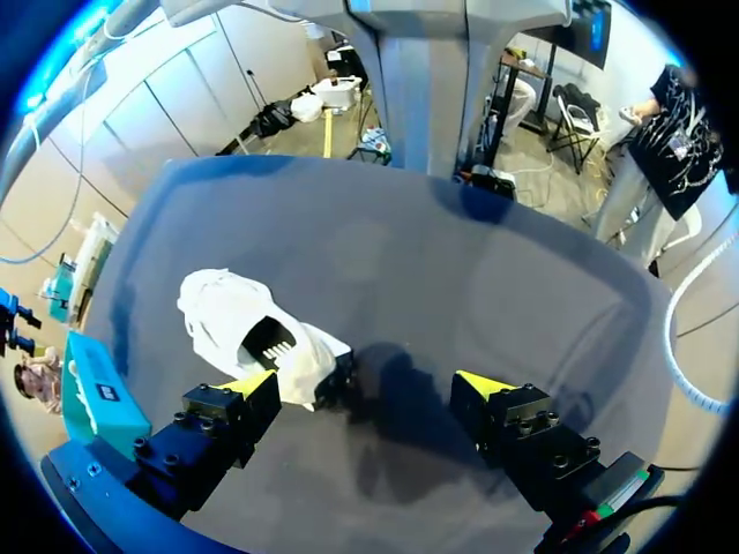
- how far apart point (x=409, y=140) and the shoe at (x=231, y=316)
Give it in cm.
- 66.8 cm or so.
- how far apart point (x=305, y=484) and point (x=553, y=302)
Give it in cm.
- 41.9 cm or so.
- how far apart point (x=282, y=404) and point (x=425, y=151)
Give it in cm.
- 72.5 cm or so.
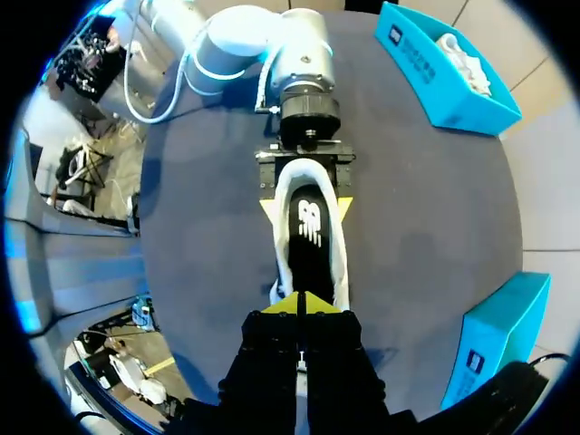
- how far apart point (x=159, y=106) and the insole at (x=310, y=231)
Give it in cm.
- 49.5 cm or so.
- how far apart point (x=202, y=347) and point (x=439, y=169)
Give it in cm.
- 57.3 cm or so.
- how far apart point (x=425, y=220) and point (x=271, y=108)
Give it in cm.
- 30.7 cm or so.
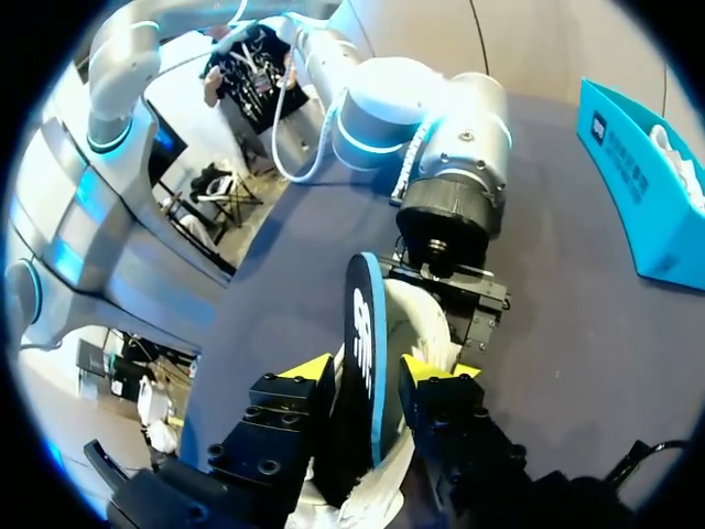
- how far apart point (x=281, y=310) and point (x=434, y=105)
Give it in cm.
- 32.0 cm or so.
- how far apart point (x=237, y=184) and point (x=279, y=111)
Give it in cm.
- 177.8 cm or so.
- how far apart point (x=422, y=214) and point (x=469, y=334)
Give it in cm.
- 10.6 cm or so.
